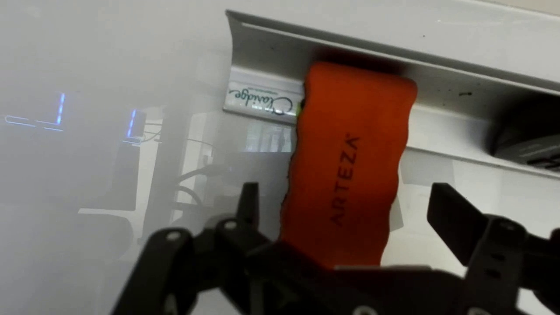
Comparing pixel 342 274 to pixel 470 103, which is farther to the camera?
pixel 470 103

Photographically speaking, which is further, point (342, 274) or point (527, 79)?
point (527, 79)

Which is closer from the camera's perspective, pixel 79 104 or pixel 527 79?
pixel 527 79

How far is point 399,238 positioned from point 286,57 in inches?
5.22

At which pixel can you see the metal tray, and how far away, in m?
(271, 54), 0.162 m

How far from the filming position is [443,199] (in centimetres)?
14.4

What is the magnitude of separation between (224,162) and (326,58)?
3.50 inches

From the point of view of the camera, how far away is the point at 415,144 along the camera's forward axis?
197 millimetres

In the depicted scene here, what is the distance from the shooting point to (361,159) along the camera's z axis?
149mm

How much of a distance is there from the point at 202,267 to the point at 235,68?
11.8 cm

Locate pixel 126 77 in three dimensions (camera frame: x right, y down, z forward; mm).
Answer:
(-96, -50, 197)

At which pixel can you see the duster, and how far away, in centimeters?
[350, 131], 14.8 centimeters

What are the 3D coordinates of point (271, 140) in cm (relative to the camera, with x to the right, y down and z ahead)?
(-0.7, -1.1, 20.0)

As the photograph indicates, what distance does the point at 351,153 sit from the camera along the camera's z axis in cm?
14.9

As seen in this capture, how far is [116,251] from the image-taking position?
0.642 ft

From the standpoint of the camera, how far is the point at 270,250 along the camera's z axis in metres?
0.094

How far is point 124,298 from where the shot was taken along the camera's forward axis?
0.082 metres

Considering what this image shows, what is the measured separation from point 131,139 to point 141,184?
2.9 cm

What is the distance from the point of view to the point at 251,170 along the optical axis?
7.86 inches

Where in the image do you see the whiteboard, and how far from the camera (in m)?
[66,183], 0.195 m
